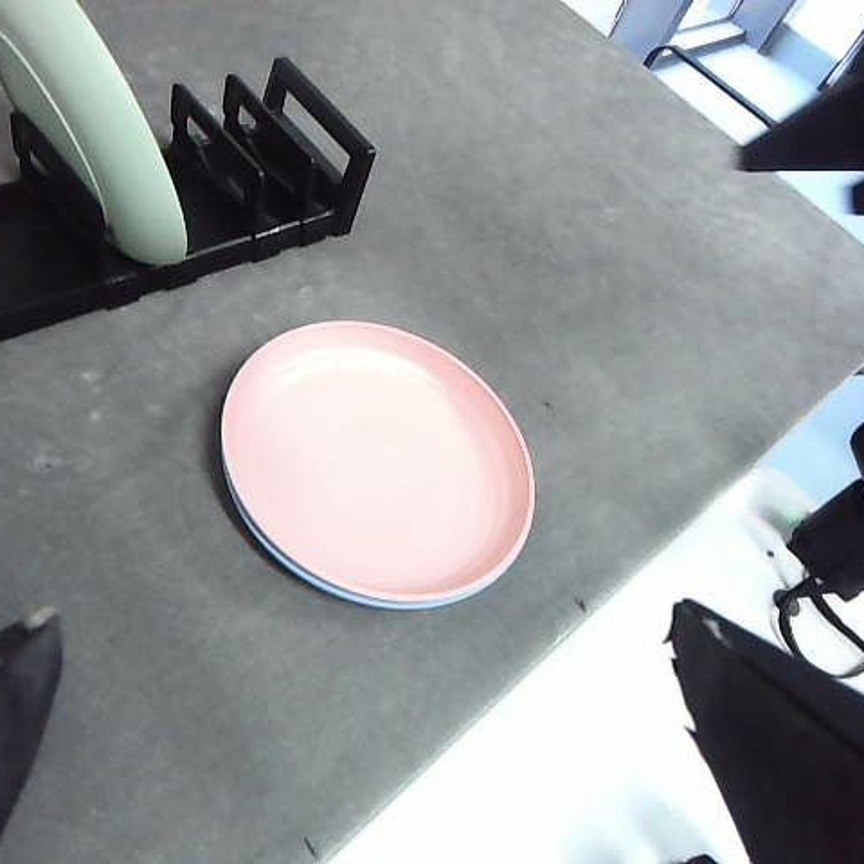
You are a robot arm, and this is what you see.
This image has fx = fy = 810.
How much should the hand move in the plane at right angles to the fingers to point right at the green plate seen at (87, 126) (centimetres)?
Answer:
Slide 14.4 cm left and 7.1 cm up.
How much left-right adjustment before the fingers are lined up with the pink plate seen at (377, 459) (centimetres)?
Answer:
It comes to 0.4 cm right.
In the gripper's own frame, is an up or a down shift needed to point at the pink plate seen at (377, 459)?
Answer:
Go down.
